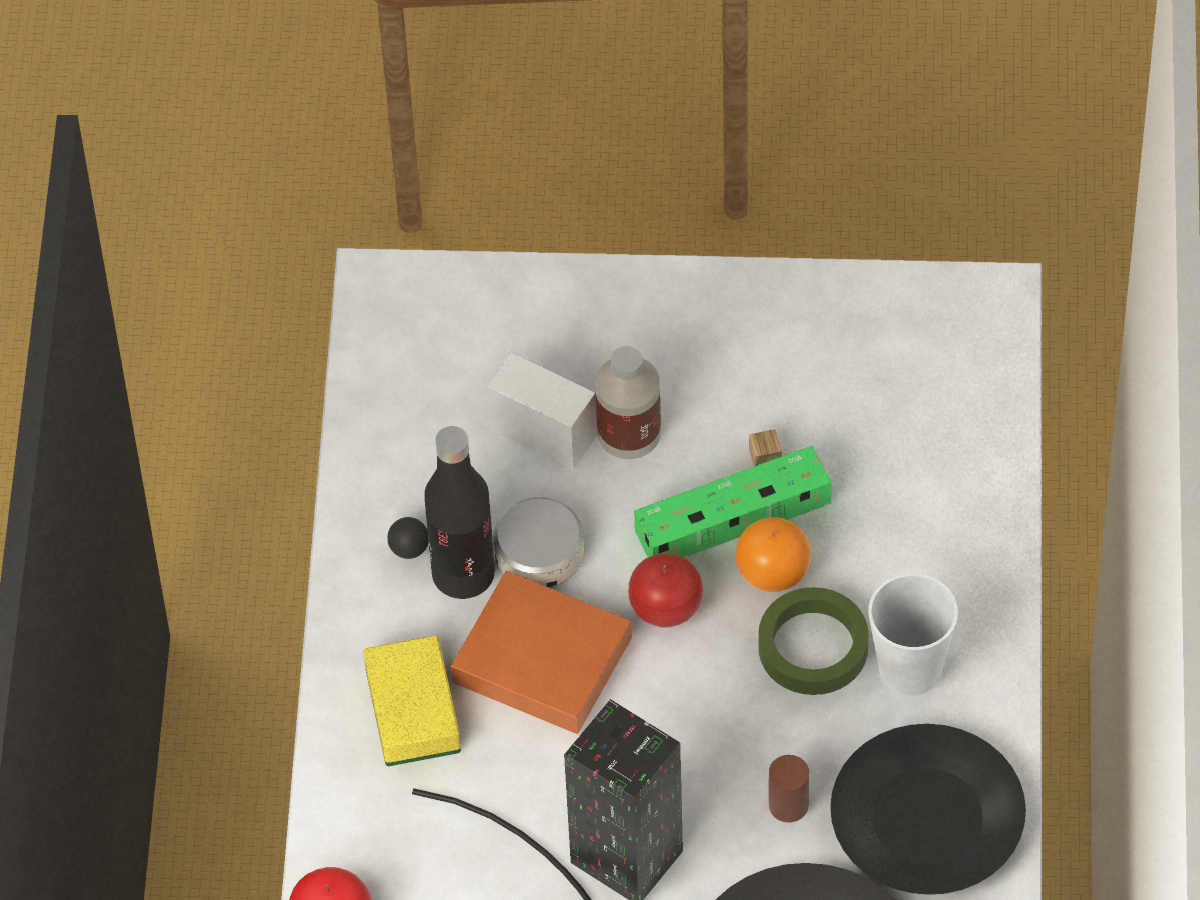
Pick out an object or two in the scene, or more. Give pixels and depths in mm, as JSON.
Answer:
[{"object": "bottle", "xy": [458, 520], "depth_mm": 5013}]

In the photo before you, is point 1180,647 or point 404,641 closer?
point 1180,647

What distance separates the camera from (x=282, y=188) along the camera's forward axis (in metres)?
6.353

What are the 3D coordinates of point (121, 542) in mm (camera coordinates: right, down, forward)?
(-494, 95, 5595)

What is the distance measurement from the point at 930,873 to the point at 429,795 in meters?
0.468

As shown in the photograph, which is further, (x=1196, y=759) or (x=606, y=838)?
(x=606, y=838)

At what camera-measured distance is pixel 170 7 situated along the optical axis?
650.1 centimetres

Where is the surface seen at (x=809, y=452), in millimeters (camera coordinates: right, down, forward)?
(200, 2, 5162)

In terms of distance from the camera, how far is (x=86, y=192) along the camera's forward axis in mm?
5277

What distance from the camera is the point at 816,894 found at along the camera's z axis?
4.937m

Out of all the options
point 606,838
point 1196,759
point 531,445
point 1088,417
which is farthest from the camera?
point 1088,417

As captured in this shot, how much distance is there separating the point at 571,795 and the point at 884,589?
14.64 inches

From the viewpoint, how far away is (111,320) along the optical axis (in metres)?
5.479

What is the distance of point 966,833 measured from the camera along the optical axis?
4.975 m

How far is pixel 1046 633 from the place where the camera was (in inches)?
236.17

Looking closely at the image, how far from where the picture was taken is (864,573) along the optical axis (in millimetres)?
5134

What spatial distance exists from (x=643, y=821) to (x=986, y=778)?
359 mm

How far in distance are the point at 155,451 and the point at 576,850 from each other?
135.8 centimetres
